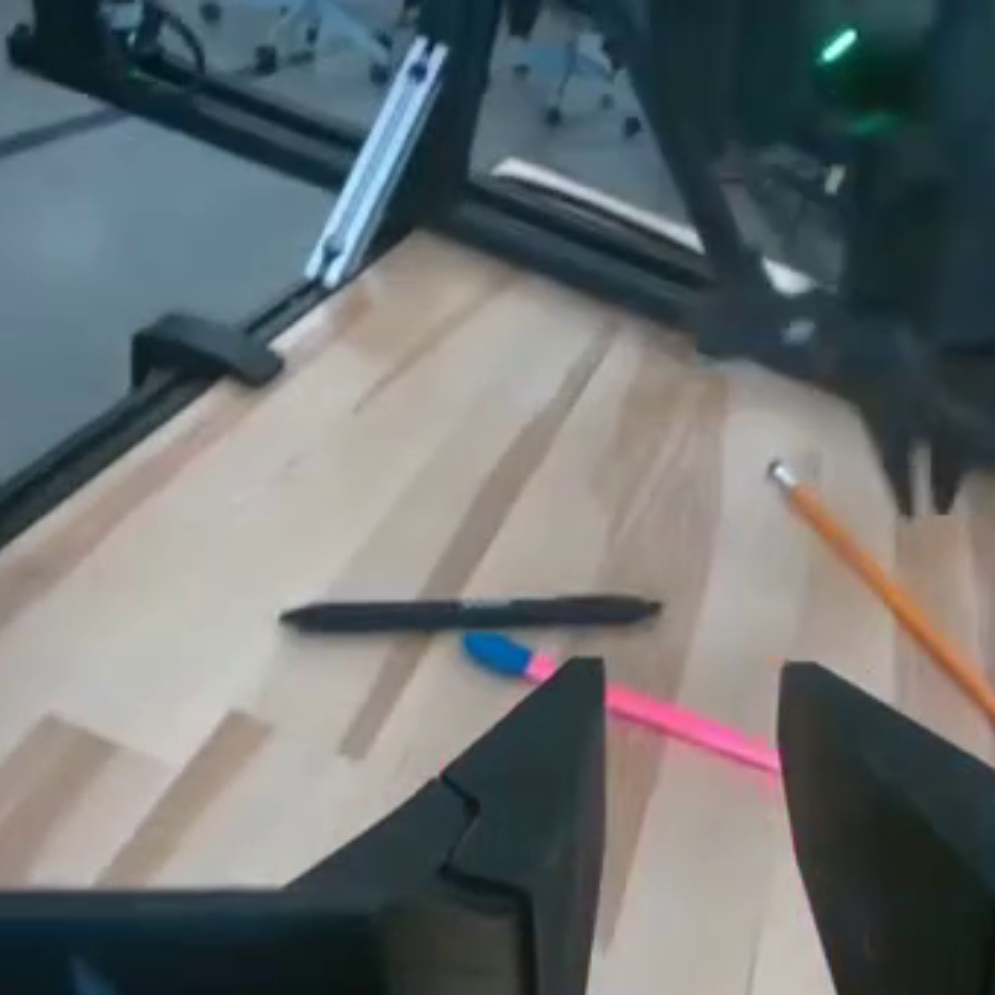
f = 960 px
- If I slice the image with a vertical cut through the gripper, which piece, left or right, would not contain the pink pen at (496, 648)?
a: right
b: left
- a
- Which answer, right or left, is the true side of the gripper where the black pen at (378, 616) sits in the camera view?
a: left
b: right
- a
